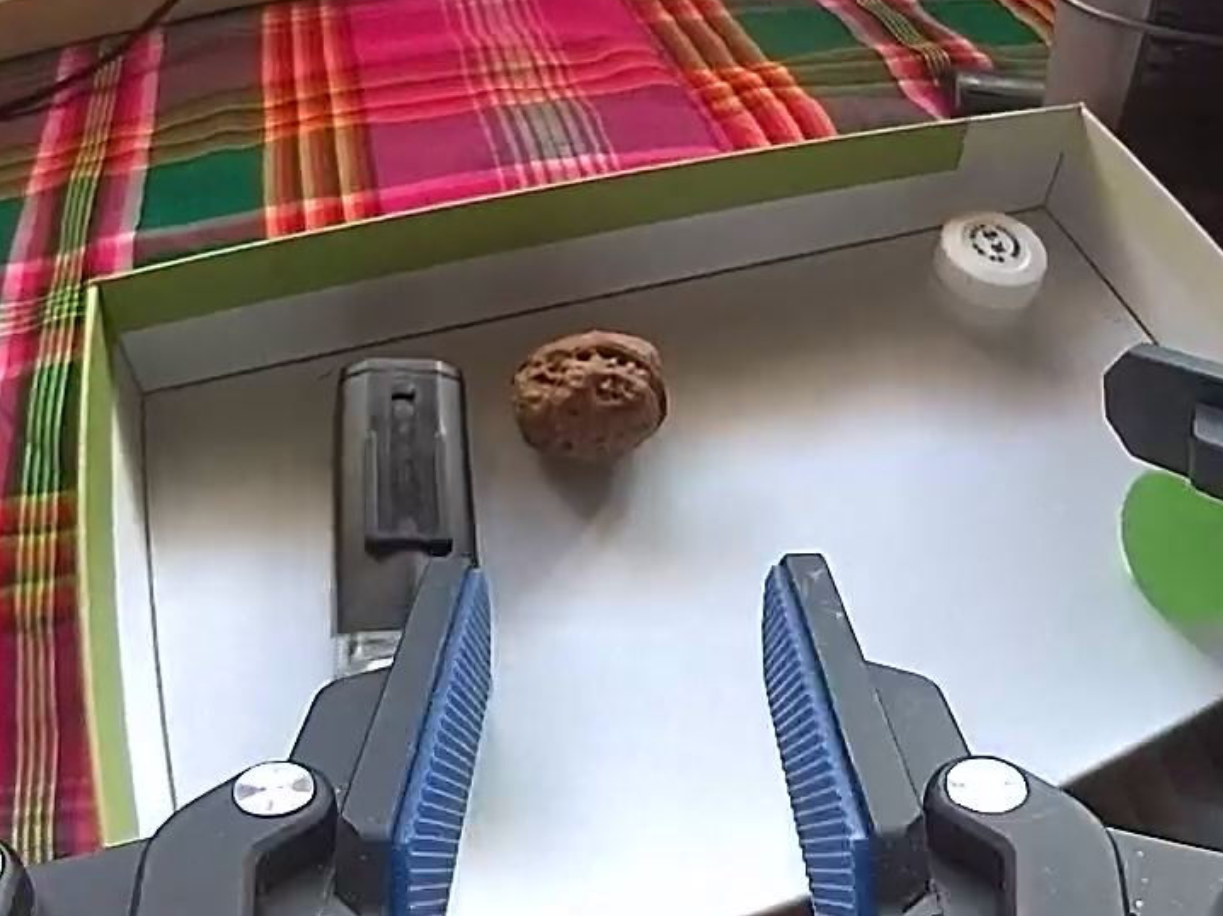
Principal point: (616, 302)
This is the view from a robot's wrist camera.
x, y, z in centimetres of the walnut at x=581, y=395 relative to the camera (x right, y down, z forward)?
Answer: (-0.8, 1.4, 19.6)
